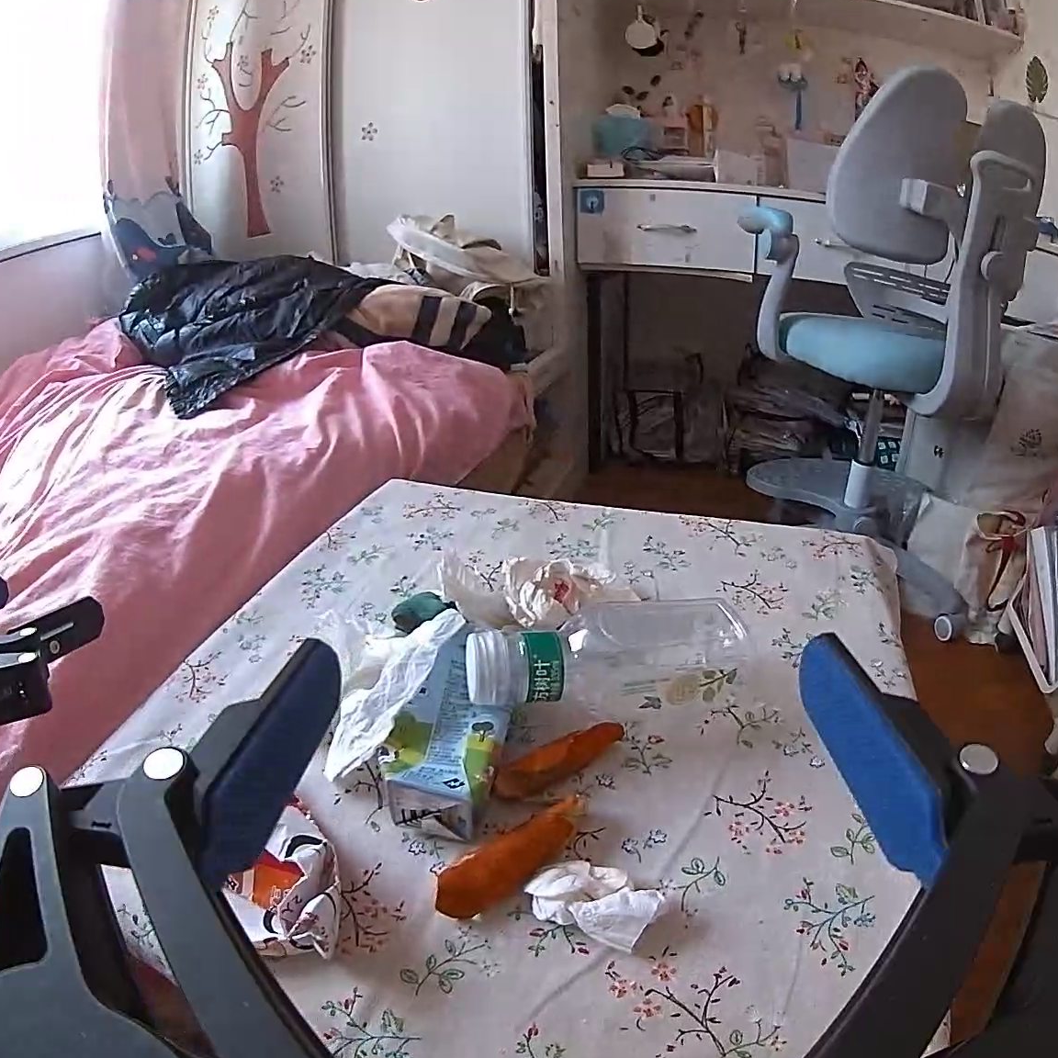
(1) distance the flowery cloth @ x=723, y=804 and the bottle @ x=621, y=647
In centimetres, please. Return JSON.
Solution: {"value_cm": 10.5}
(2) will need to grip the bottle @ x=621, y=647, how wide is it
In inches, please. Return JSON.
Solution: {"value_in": 2.0}
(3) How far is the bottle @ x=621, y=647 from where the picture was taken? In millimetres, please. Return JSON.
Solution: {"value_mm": 295}
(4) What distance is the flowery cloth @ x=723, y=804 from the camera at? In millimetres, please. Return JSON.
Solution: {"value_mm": 261}
